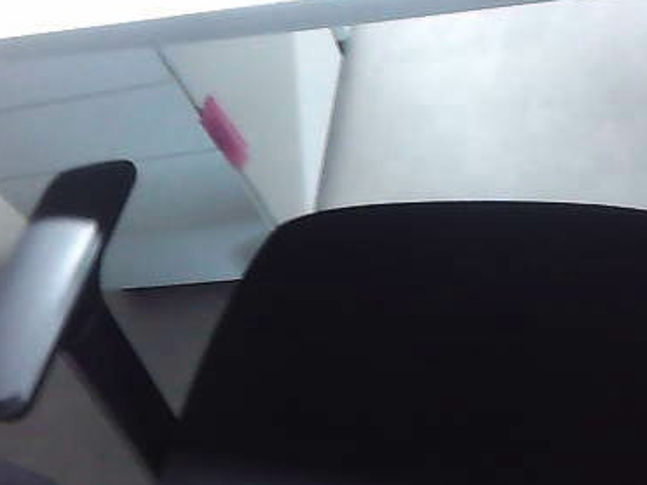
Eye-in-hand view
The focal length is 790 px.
Need to know the nearer one: the point at <262, 0> or the point at <164, 335>. Use a full sentence.
Out of the point at <262, 0> and the point at <164, 335>, closest to the camera is the point at <262, 0>.
Compute the depth of the point at <325, 199> in camera coordinates. Measure in feet. Use a full sentence.
The camera sees the point at <325, 199> at a depth of 5.0 feet.
The point at <293, 204> is how far from the camera, in feet? Use a full sentence.
From where the picture was taken, the point at <293, 204> is about 4.4 feet away.
What's the range from the camera to the point at <260, 91>, in feet? Use a full sentence.
The distance from the camera to the point at <260, 91> is 4.2 feet.
distance the point at <499, 175> and the point at <260, 91>
Measure in feet. Use a full sentence.
The segment joining the point at <499, 175> and the point at <260, 91> has a length of 1.5 feet.
How far apart, point to point, are the point at <28, 140> and the point at <262, 0>, in feet? Use a full sentence.
Measured in 3D, the distance from the point at <28, 140> to the point at <262, 0> is 2.4 feet.
what is distance of the point at <499, 175> to the camera
Measure in feet. Use a full sentence.
The point at <499, 175> lies at roughly 4.6 feet from the camera.
How far is the point at <28, 140> from me, looking through this camera, in feet? Use a full sentence.
In this image, the depth of the point at <28, 140> is roughly 3.8 feet.
